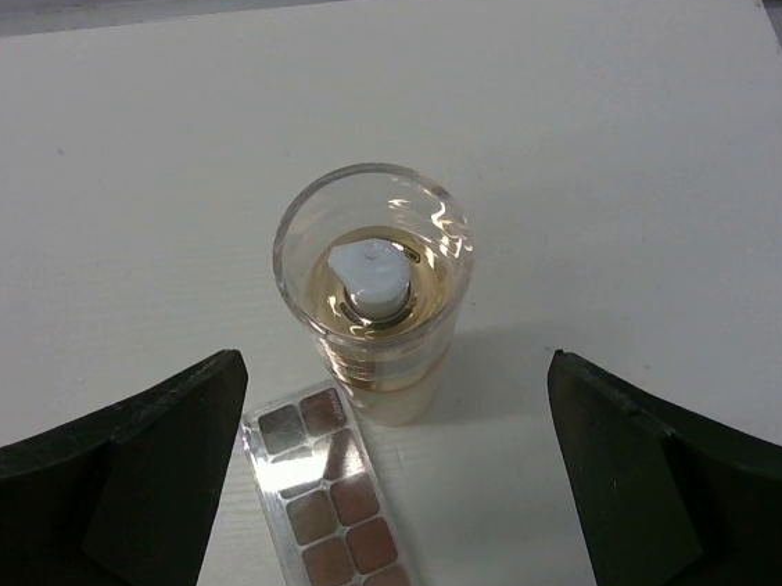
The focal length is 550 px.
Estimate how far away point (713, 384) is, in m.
0.260
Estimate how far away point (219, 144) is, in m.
0.310
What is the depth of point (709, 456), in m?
0.076
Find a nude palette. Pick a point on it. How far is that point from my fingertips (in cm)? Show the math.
Where the fingertips would meet: pixel (393, 364), depth ≈ 14.9 cm
Nude palette: pixel (344, 560), depth ≈ 23.7 cm
Ahead = object depth − fingertip depth = 23.7 − 14.9 = 8.8 cm
Right of the fingertips ≈ -2.1 cm
Down from the fingertips ≈ 9.8 cm
Total distance = √(ahead² + right² + down²) = √(8.8² + (-2.1)² + 9.8²) = 13.3 cm
